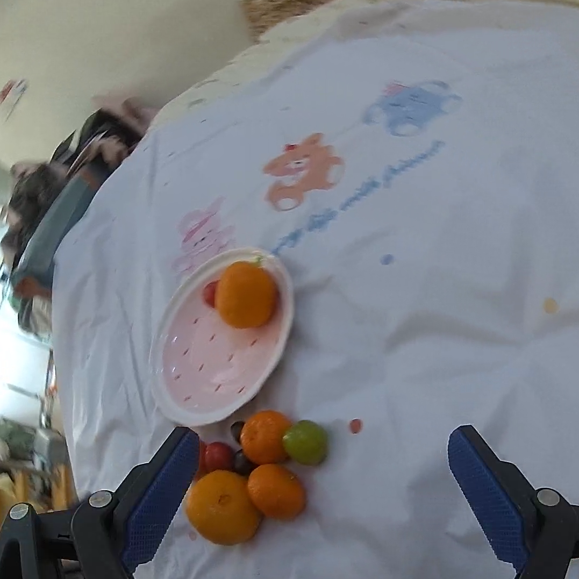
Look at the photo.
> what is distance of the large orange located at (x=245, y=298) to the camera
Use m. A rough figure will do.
0.29 m
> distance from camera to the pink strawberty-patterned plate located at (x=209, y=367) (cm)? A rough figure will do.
34 cm
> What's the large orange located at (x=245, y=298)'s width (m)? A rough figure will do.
0.06 m
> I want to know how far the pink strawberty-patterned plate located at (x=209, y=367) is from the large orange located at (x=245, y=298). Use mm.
99 mm
